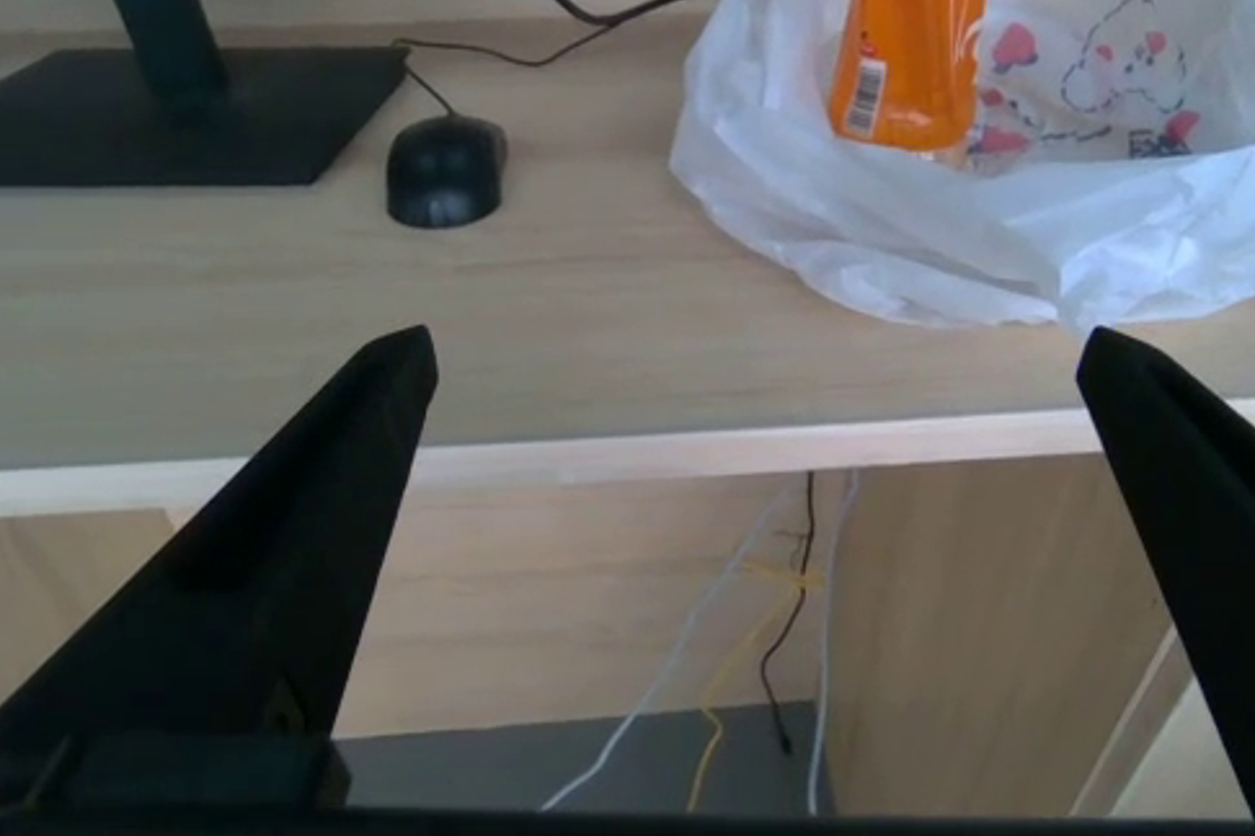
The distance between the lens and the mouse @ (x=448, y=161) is 377 mm.
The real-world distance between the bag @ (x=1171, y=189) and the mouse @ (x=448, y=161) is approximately 289 mm.
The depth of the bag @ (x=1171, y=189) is 214 mm.
